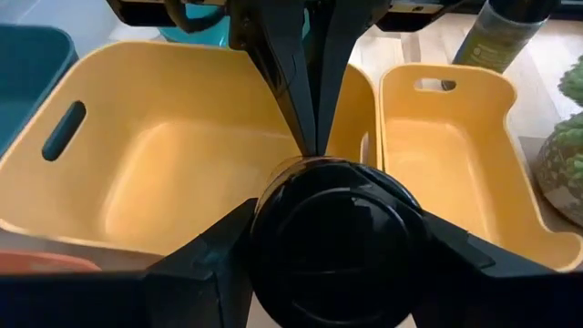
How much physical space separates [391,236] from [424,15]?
0.499 feet

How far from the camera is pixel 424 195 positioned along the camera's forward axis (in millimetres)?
242

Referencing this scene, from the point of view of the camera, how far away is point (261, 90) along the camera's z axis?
0.228 metres

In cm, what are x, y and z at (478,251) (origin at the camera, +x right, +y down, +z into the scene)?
(4.3, 2.0, 6.8)

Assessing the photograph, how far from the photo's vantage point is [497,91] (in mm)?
231

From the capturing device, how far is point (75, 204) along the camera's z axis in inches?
7.90

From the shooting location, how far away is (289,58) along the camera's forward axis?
14.0 cm

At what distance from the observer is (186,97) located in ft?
0.802

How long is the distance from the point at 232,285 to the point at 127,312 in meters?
0.038

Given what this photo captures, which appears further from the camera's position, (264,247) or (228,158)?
(228,158)

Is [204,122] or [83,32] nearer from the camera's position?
[204,122]

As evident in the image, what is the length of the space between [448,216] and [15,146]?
0.953ft

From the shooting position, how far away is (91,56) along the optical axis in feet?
0.652

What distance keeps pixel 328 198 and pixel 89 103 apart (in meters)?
0.206

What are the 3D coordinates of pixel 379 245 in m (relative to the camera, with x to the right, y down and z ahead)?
(0.022, 0.020, 0.075)

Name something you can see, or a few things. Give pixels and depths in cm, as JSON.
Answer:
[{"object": "black cap", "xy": [337, 238], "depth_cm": 7.5}]

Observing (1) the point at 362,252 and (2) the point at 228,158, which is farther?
(2) the point at 228,158

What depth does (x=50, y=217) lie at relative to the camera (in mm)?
178
